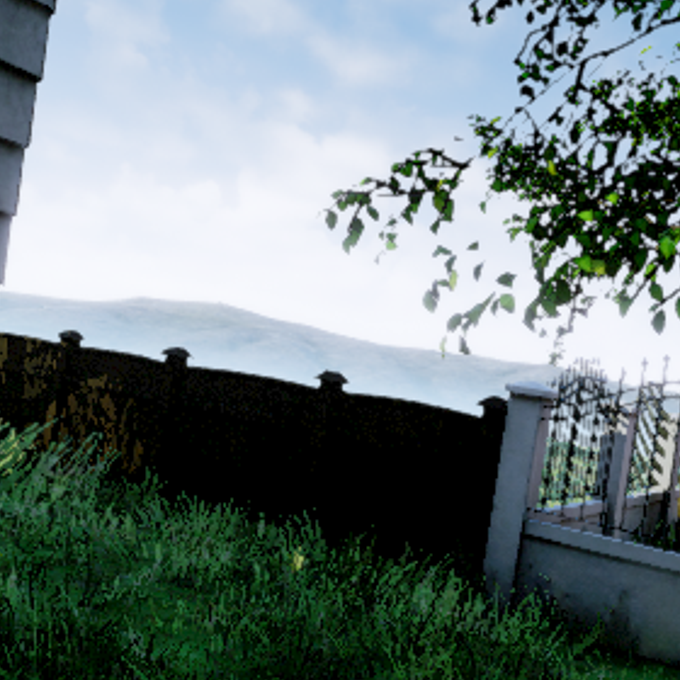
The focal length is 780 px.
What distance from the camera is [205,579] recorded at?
7.54m

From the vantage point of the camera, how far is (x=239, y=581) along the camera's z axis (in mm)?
7587

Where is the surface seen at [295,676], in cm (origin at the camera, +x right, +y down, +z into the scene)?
(-25, 220, 514)

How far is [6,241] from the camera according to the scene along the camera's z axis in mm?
2952

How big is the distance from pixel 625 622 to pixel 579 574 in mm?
598

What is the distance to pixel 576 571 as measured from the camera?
7194 millimetres

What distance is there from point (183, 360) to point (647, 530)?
25.6 feet

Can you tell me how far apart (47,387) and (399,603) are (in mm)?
7645

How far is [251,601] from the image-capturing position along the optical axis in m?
6.54

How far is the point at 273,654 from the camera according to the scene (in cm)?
558

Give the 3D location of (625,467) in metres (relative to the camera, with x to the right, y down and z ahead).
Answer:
(4.01, 1.78, 10.31)

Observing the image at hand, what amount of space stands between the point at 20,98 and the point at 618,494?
9234 millimetres

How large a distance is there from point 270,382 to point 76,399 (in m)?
3.62

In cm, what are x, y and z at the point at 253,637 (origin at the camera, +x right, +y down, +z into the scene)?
(-60, 224, 596)

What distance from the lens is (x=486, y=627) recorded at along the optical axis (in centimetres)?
671

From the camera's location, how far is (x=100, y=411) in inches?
456

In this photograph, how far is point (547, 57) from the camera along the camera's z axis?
4.45m
